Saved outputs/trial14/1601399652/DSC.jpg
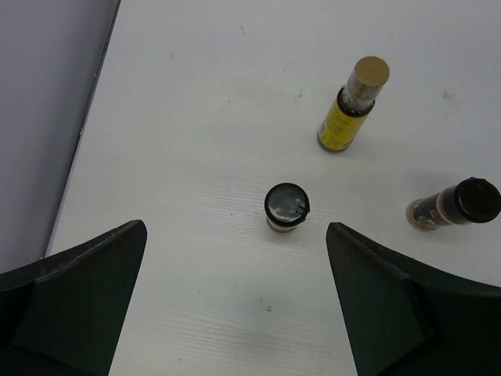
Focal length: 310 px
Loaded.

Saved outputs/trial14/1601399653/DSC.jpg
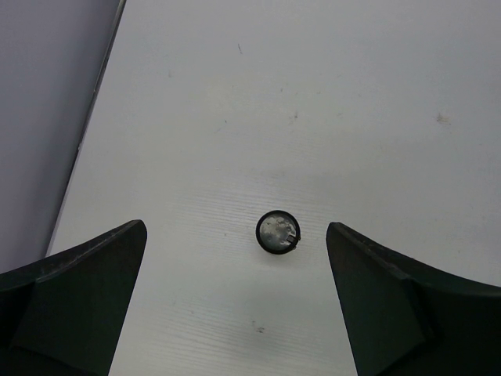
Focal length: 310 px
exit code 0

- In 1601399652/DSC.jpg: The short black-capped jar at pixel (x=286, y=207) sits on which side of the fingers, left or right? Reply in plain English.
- That's right.
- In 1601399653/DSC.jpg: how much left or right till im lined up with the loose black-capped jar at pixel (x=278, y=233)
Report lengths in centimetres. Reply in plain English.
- Should be 3.3cm to the right.
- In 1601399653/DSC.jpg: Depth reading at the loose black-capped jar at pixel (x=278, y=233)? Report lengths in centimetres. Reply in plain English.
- 27.6cm.
